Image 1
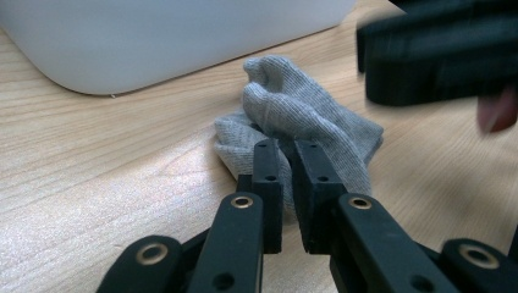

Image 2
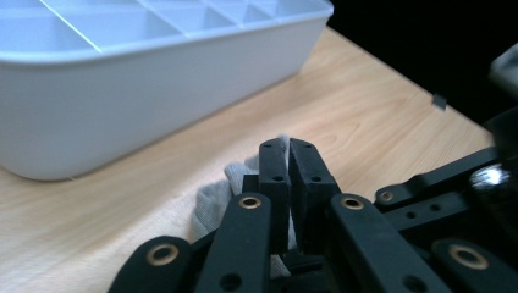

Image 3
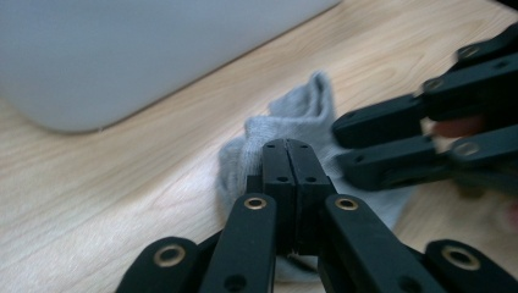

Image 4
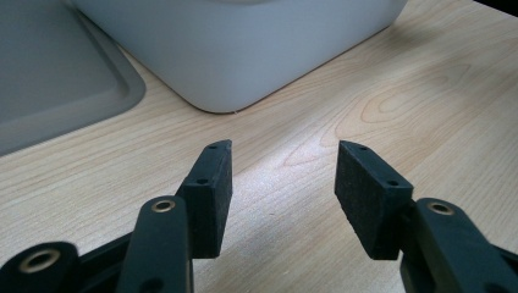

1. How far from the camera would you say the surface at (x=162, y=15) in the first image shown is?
11.6 cm
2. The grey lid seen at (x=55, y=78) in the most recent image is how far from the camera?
17.7 cm
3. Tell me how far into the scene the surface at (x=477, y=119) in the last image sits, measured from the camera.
21.1 cm
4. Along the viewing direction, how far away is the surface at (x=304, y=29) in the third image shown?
22.6 cm
